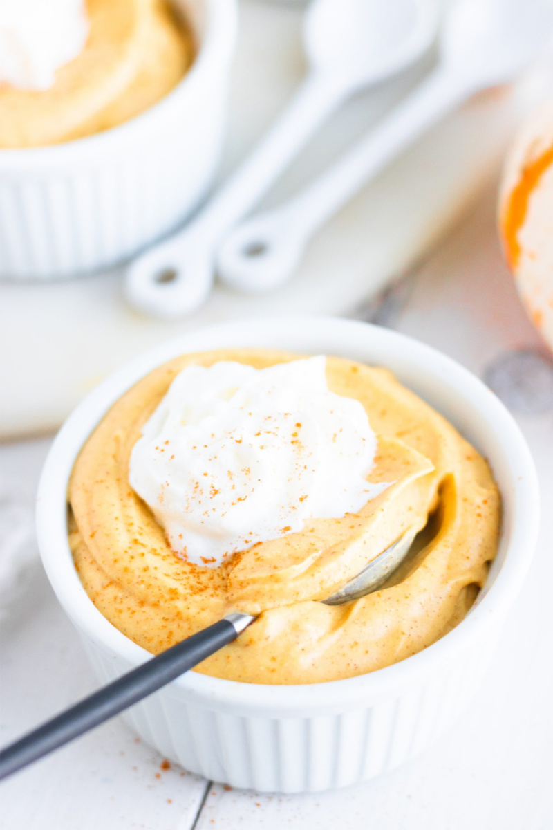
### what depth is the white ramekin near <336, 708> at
The camera depth at the white ramekin near <336, 708> is 23.8 centimetres.

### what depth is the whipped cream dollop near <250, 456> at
The camera depth at the whipped cream dollop near <250, 456> is 26.5 centimetres.

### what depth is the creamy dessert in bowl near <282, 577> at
The camera depth at the creamy dessert in bowl near <282, 577> is 24.9 centimetres.

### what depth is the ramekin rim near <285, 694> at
The camera depth at the ramekin rim near <285, 694> is 23.7 centimetres.

